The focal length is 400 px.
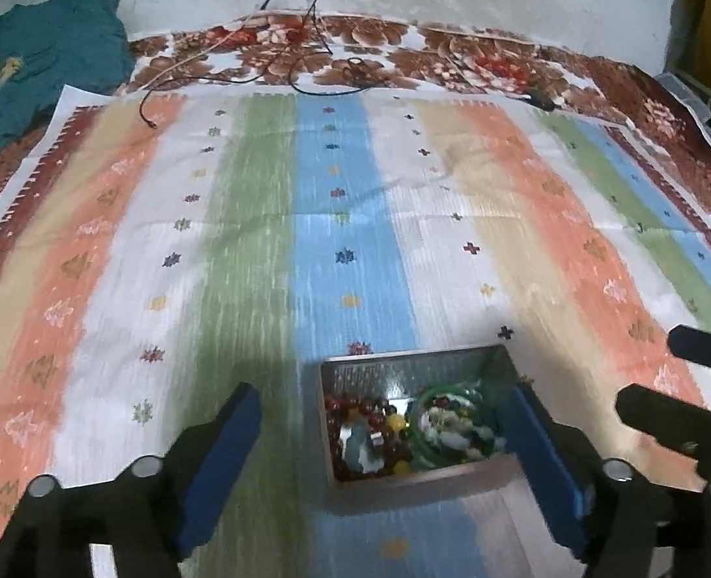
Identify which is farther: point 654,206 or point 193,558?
point 654,206

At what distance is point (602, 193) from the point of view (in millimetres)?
572

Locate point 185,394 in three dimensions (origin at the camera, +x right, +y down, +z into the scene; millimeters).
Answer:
(-139, 85, 297)

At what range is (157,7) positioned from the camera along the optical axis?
31.01 inches

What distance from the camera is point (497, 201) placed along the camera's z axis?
1.669 ft

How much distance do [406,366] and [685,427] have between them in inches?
7.83

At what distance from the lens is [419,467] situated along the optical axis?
27.0 centimetres

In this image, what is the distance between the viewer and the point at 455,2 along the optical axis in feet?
2.842

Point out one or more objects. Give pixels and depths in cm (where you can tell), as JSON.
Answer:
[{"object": "metal jewelry box", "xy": [408, 482], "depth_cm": 21.2}, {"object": "striped bedspread", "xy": [127, 261], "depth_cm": 39.0}, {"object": "green bangle", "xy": [455, 425]}, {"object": "teal garment", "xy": [49, 52]}]

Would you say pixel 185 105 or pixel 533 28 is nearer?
pixel 185 105

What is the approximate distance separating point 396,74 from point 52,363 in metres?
0.825

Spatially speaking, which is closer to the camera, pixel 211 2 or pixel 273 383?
pixel 273 383

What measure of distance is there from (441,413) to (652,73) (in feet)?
4.818

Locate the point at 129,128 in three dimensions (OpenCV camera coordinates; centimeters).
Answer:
(-40.6, -28.1, 58.7)

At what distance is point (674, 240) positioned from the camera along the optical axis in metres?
0.510

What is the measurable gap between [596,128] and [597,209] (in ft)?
1.309

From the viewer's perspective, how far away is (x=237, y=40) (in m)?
0.823

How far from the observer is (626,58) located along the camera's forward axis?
947 mm
